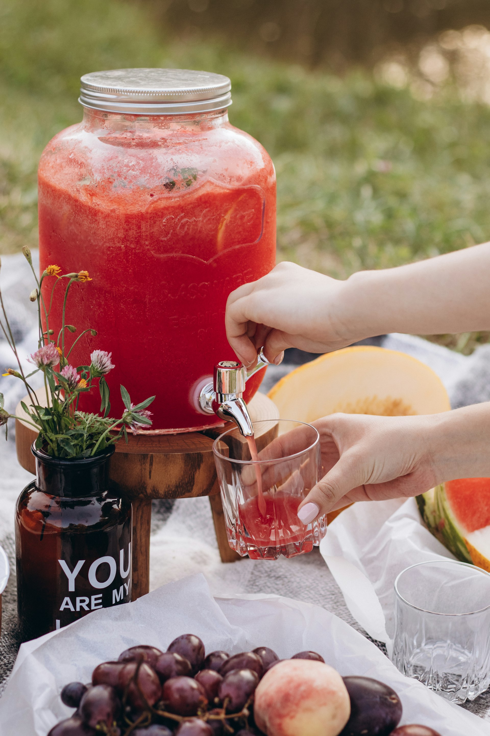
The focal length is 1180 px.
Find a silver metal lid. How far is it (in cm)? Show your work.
Location: (155, 91)
Edge pixels: (80, 90), (230, 91)
Size in pixels = √((230 - 80)² + (91 - 90)²) = 150 px
Physical size ≈ 10.7 cm
Distance from the camera = focal length · physical size / size in pixels = 1180 · 10.7 / 150 = 84.2 cm
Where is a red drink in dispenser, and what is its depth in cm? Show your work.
Location: (156, 231)
Edge pixels: (150, 69), (162, 431)
Size in pixels = √((162 - 150)² + (431 - 69)²) = 362 px
Physical size ≈ 26.3 cm
Distance from the camera = focal length · physical size / size in pixels = 1180 · 26.3 / 362 = 85.7 cm
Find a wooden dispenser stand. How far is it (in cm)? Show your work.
Location: (163, 475)
Edge pixels: (28, 471), (269, 440)
Size in pixels = √((269 - 28)² + (471 - 440)²) = 243 px
Physical size ≈ 18.2 cm
Distance from the camera = focal length · physical size / size in pixels = 1180 · 18.2 / 243 = 88.4 cm
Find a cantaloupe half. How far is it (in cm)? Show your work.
Location: (360, 387)
Edge pixels: (269, 391), (441, 383)
Size in pixels = √((441 - 269)² + (391 - 383)²) = 172 px
Physical size ≈ 15.9 cm
Distance from the camera = focal length · physical size / size in pixels = 1180 · 15.9 / 172 = 109.1 cm
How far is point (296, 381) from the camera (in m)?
1.07
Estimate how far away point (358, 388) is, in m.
1.09
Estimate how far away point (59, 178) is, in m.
0.86
